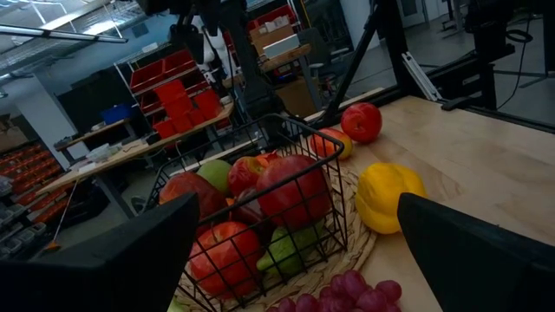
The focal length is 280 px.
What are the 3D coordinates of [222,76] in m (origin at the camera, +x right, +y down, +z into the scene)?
(-0.477, -0.685, 2.334)

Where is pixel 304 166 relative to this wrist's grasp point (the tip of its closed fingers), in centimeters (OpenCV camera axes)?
(1.6, -1.1, 18.1)

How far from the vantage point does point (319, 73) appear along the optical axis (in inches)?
146.00

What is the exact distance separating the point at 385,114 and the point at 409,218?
0.630 m

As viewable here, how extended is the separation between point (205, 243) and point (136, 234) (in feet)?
0.771

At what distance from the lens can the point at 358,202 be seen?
1.103ft

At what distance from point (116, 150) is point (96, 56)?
2.888m

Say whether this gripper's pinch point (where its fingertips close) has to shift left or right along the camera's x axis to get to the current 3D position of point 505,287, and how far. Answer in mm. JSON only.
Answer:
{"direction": "right", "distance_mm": 42}

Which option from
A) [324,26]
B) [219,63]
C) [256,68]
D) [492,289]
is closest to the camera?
[492,289]

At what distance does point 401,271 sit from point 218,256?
0.605 ft

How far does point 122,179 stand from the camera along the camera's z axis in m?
3.869

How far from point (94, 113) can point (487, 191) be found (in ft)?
17.317

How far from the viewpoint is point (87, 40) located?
434.7cm

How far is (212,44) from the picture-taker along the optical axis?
2.159 meters

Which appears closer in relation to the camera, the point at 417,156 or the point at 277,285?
the point at 277,285

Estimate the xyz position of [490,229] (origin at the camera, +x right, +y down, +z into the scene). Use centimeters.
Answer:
(5.7, 1.9, 7.5)

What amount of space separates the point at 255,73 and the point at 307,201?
496mm

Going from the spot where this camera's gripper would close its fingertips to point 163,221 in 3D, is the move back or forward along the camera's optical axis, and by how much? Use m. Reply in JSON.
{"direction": "back", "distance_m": 0.032}

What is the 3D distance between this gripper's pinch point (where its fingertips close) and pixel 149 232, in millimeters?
58

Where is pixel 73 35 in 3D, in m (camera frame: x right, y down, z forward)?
(-3.097, -1.846, 4.164)

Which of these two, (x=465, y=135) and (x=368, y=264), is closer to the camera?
(x=368, y=264)

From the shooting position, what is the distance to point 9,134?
393.3cm

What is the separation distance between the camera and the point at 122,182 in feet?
12.641

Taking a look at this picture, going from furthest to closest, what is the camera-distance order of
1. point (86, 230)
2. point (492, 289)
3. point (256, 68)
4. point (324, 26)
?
point (324, 26)
point (86, 230)
point (256, 68)
point (492, 289)

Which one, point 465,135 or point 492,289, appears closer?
point 492,289

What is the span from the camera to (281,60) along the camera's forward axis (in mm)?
2314

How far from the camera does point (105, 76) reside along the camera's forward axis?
4.350m
